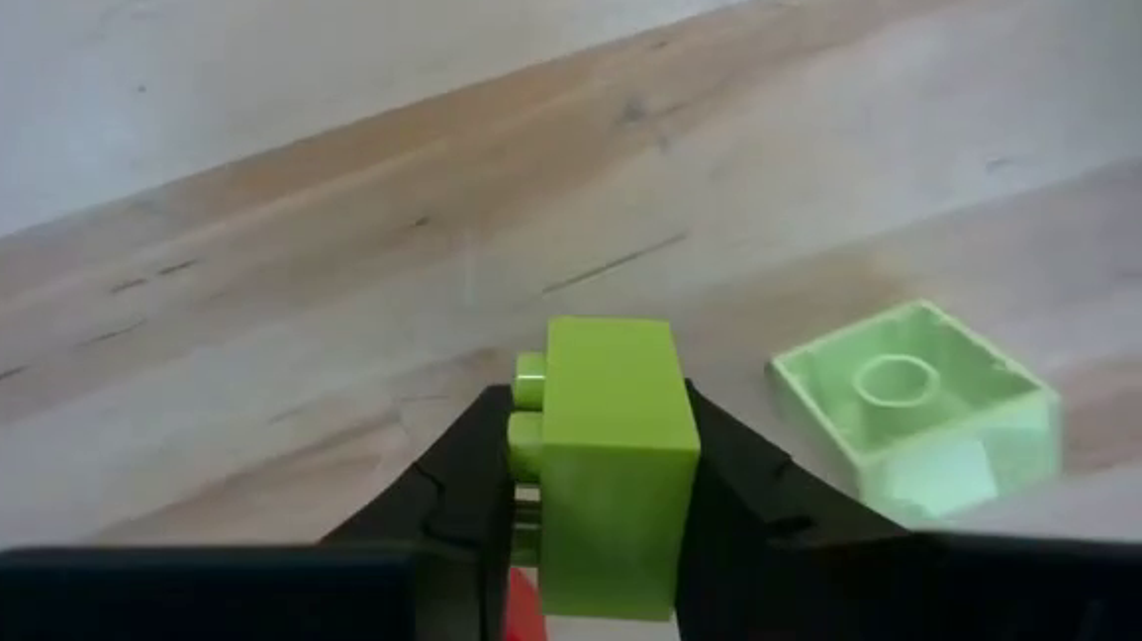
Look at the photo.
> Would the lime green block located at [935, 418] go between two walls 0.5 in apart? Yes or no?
No.
